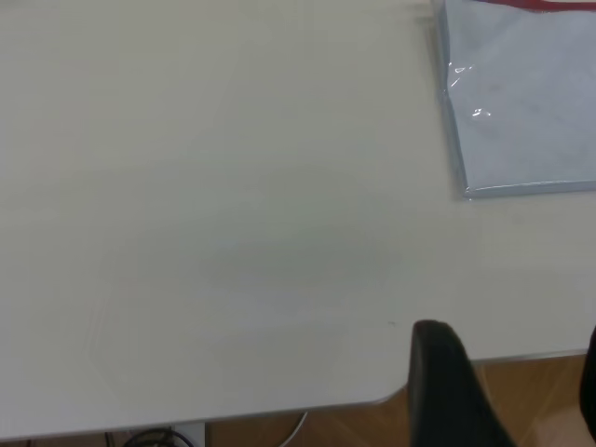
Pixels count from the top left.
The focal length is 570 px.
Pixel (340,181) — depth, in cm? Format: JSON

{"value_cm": 54.0}

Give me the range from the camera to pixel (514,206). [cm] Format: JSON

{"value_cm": 53.3}

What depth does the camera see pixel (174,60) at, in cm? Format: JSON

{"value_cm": 59.4}

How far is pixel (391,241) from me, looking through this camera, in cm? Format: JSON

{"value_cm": 51.5}

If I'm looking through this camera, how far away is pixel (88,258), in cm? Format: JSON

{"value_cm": 50.0}

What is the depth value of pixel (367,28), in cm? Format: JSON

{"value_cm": 61.8}

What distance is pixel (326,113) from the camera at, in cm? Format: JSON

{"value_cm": 57.1}

